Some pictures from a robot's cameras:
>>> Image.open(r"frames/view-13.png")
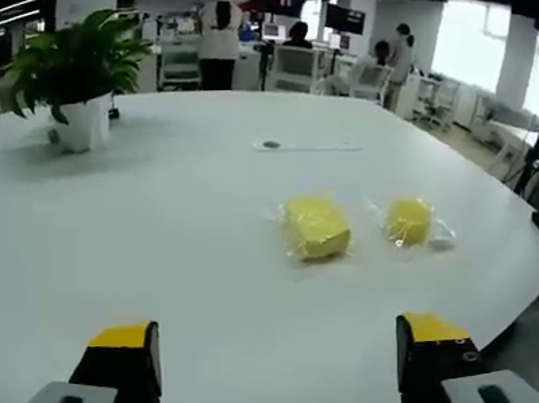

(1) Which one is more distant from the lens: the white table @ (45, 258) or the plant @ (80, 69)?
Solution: the plant
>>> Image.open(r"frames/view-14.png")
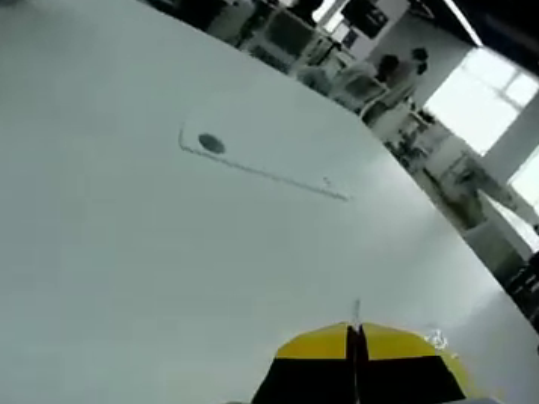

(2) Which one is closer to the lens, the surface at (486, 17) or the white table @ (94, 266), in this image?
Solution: the white table @ (94, 266)
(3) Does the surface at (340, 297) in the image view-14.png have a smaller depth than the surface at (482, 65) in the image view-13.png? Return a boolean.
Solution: true
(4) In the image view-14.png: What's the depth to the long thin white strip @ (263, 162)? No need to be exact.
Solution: 47 cm
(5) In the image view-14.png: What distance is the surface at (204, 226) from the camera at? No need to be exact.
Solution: 31 cm
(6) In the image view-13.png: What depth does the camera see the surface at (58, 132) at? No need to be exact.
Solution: 54 cm
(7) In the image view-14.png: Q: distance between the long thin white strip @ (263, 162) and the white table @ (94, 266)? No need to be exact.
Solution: 31 cm
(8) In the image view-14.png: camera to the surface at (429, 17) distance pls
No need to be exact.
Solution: 524 cm
